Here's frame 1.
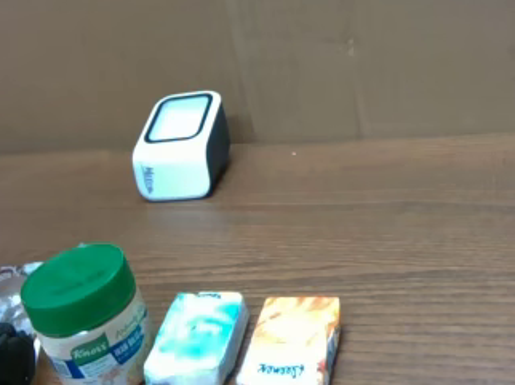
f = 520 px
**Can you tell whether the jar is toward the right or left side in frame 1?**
left

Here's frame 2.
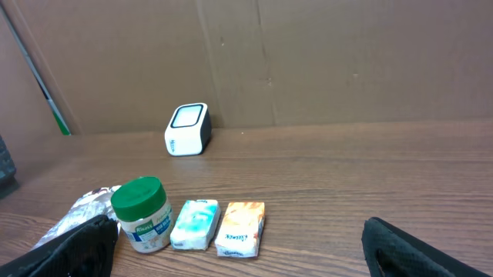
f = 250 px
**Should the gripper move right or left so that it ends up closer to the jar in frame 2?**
left

